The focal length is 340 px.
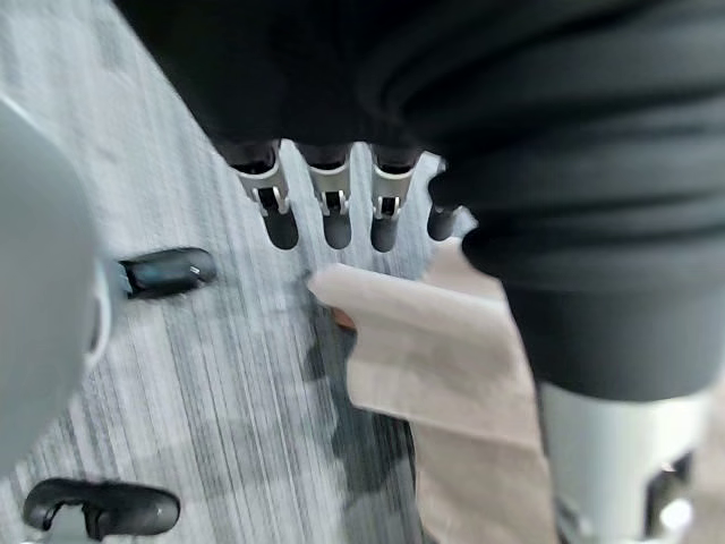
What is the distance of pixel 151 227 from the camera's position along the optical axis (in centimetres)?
53.0

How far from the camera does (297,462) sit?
0.60 meters

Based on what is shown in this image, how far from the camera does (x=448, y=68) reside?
0.175 ft

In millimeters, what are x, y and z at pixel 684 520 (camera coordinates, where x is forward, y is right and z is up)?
(69, 65, -49)

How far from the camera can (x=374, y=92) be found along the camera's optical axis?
65 millimetres

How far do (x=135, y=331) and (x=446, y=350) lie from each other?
463 millimetres

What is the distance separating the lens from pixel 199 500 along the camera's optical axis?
540 millimetres

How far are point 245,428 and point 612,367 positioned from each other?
0.61 meters

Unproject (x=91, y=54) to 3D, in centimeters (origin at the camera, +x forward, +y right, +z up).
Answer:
(51.2, -42.3, 34.3)

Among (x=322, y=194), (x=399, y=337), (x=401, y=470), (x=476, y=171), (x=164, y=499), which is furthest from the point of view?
(x=401, y=470)

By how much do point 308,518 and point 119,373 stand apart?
1.293ft

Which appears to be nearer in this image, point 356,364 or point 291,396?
point 356,364

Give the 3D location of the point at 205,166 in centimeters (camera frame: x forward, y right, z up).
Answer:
(56.3, -27.3, 19.1)

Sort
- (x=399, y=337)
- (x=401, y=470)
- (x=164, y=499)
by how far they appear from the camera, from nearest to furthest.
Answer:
1. (x=399, y=337)
2. (x=164, y=499)
3. (x=401, y=470)

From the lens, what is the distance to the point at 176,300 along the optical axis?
538 mm

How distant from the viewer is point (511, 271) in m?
0.06

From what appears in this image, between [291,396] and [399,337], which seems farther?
[291,396]

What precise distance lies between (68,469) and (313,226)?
507 mm

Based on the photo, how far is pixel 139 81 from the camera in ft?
1.75

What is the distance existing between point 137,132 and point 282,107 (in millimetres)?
595

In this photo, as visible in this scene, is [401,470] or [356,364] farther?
[401,470]

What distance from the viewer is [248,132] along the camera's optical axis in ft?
0.29

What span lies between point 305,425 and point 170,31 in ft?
2.04
